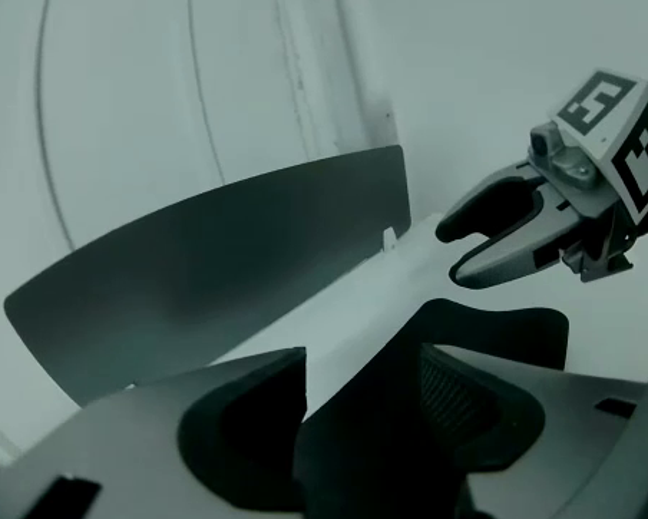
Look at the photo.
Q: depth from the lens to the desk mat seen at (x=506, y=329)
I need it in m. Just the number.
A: 0.220
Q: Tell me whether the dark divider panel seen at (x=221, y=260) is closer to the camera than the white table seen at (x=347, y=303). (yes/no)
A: Yes.
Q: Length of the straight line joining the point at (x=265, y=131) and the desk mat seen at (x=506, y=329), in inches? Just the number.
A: 22.6
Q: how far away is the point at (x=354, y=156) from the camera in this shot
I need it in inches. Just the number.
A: 16.2
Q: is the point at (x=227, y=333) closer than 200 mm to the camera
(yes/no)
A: No.
